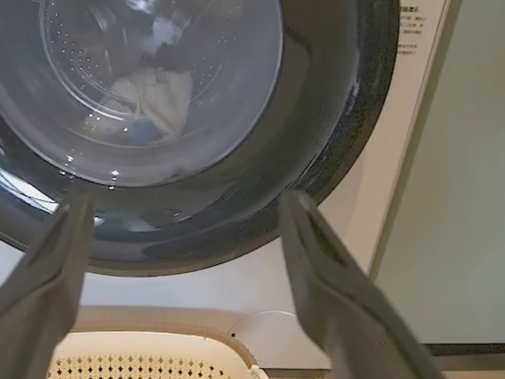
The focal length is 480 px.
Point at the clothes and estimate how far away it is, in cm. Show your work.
Position in the image: (151, 95)
Opposite edges: (105, 102), (187, 111)
Size in pixels = sqrt((187 - 105)^2 + (111 - 102)^2) = 82 px
True size: about 8.7 cm
Depth = focal length * true size / size in pixels = 480 * 8.7 / 82 = 50.9 cm
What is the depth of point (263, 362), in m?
0.66
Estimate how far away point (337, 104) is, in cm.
44.1
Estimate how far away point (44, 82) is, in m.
0.50
